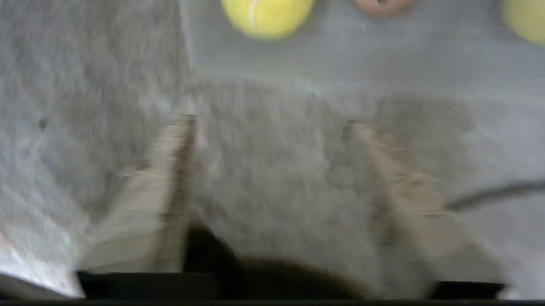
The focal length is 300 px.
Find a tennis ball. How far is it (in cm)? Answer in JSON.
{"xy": [268, 2], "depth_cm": 18.2}
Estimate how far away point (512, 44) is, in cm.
20.9
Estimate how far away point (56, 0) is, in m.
0.292
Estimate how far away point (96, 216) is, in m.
0.527
